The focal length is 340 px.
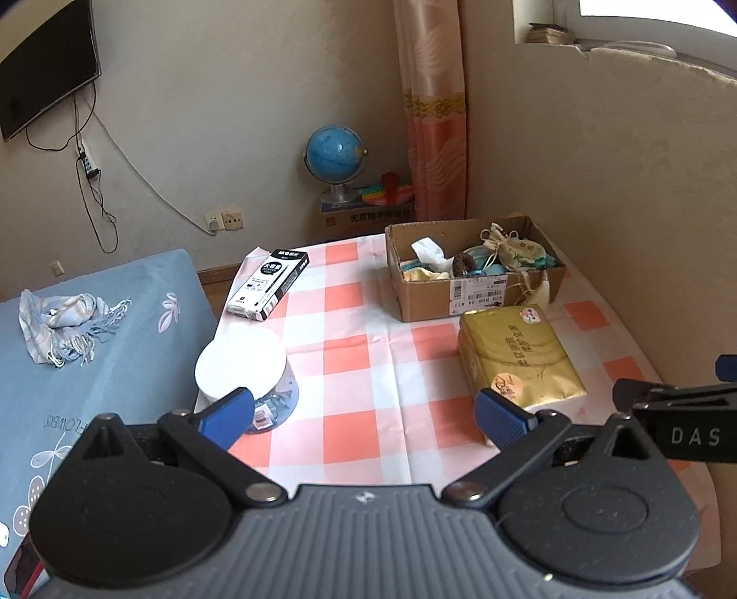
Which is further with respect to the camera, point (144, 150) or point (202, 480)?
point (144, 150)

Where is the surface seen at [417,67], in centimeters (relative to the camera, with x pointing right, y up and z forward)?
(13.7, 62.9, 72.3)

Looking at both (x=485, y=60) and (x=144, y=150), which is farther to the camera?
(x=144, y=150)

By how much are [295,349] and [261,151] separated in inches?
41.94

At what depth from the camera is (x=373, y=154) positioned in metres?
1.256

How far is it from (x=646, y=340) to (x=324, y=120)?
48.33 inches

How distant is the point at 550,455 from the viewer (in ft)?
0.242

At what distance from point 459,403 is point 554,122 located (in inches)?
19.44

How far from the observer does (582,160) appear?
418 millimetres

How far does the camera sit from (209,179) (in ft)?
4.060

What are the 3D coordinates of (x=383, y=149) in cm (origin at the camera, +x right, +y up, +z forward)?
(7.1, 63.1, 124.7)

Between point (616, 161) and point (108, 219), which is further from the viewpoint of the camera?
point (108, 219)

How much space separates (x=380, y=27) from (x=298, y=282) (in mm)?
1065

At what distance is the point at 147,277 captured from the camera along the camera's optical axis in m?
0.767

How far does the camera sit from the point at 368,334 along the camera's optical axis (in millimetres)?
434

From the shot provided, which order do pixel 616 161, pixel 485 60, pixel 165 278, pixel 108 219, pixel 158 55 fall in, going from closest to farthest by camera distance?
pixel 616 161, pixel 485 60, pixel 165 278, pixel 158 55, pixel 108 219

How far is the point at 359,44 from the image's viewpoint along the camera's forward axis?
0.969 m

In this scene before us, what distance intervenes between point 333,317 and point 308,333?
0.041 metres

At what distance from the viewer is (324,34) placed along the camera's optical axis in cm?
93.0

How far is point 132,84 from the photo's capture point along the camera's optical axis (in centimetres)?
90.0

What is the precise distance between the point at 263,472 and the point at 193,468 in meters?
0.269

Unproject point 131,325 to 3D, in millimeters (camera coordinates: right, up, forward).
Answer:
(-527, -36, 645)

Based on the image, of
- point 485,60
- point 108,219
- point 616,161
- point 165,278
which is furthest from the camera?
point 108,219
